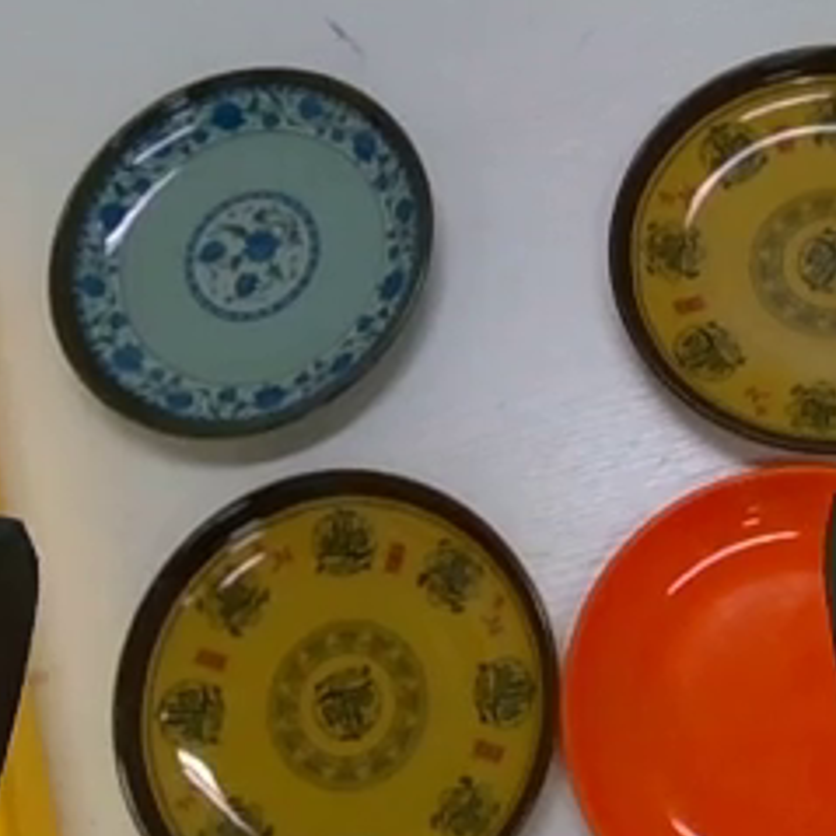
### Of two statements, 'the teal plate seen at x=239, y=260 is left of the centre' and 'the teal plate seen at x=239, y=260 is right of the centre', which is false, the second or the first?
the second

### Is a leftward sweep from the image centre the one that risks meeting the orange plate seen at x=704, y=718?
no

